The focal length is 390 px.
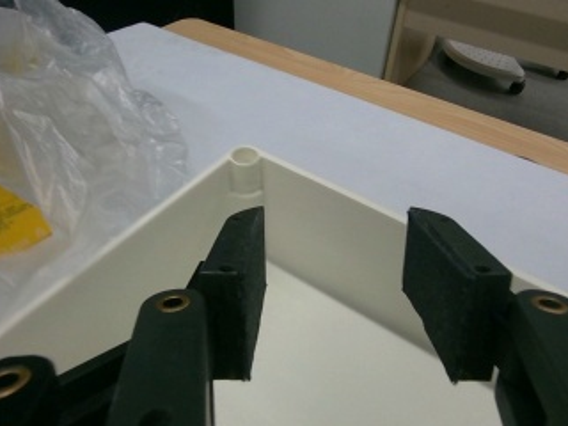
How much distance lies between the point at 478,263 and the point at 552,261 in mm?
267

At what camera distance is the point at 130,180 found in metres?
0.32

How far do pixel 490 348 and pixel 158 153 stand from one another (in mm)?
332

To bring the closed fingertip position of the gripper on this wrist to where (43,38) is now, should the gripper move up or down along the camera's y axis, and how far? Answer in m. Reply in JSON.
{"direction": "up", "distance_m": 0.113}

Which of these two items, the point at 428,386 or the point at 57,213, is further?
the point at 57,213

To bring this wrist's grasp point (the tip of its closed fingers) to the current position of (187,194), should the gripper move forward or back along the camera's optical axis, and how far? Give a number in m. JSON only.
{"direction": "forward", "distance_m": 0.097}

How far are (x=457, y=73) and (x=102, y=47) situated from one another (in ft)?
6.07

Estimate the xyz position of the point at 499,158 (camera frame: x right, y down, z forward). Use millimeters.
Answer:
(209, -53, 362)

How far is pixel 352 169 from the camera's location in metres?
0.35

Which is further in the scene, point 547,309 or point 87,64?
point 87,64

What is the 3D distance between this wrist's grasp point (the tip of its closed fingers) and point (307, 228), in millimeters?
126

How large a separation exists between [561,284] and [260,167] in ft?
0.75

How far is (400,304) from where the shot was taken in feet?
0.74

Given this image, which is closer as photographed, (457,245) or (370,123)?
(457,245)

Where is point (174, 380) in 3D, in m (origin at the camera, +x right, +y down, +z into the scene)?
(-0.014, 0.022, 0.052)

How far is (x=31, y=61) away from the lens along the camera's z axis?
0.769 feet

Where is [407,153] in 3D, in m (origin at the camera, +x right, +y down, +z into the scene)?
(0.119, -0.057, 0.366)

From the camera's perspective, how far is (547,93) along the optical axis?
1.67 meters

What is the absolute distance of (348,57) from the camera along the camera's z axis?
4.951 ft

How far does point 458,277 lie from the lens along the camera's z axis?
0.236 ft

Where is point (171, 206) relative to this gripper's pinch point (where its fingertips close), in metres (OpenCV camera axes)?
(-0.072, -0.010, 0.091)

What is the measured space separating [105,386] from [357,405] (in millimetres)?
178

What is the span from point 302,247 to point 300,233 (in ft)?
0.04

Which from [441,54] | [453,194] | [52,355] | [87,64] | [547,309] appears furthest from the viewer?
[441,54]

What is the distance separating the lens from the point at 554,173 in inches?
13.78

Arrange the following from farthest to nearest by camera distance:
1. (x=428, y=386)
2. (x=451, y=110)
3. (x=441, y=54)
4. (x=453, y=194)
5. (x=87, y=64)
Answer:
(x=441, y=54)
(x=451, y=110)
(x=453, y=194)
(x=87, y=64)
(x=428, y=386)

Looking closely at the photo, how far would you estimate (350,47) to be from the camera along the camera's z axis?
1.48 meters
